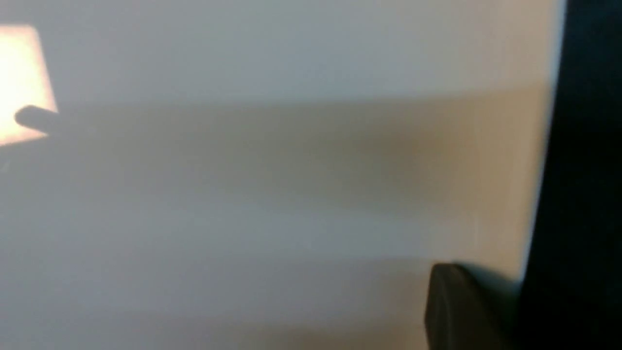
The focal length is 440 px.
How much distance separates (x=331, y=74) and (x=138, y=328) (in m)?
0.10

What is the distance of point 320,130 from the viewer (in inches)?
4.48

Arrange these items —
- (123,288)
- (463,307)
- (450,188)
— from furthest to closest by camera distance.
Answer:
(123,288)
(450,188)
(463,307)

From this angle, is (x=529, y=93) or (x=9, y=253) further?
(x=9, y=253)

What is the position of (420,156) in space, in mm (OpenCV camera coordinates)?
(25, -7, 111)

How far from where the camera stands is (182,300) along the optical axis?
13.3 centimetres

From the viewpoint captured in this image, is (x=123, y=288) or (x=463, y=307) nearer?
(x=463, y=307)

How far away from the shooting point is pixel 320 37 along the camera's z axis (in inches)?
4.29

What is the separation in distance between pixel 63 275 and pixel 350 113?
0.10m

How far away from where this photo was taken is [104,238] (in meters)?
0.13

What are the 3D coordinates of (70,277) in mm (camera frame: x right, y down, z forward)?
(-78, 30, 138)

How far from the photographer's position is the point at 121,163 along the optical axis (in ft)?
0.41

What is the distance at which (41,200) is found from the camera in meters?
0.13

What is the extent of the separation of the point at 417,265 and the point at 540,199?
0.04 m

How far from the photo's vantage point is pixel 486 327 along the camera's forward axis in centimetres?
8.4

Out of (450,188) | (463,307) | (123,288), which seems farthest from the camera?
(123,288)

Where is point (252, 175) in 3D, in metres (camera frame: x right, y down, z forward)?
(-0.018, -0.002, 0.120)

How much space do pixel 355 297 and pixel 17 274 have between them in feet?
0.36

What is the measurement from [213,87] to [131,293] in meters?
0.07

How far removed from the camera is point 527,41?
10.2 cm

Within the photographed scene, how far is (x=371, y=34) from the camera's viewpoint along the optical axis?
10.7cm

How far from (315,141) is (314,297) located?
4.5cm
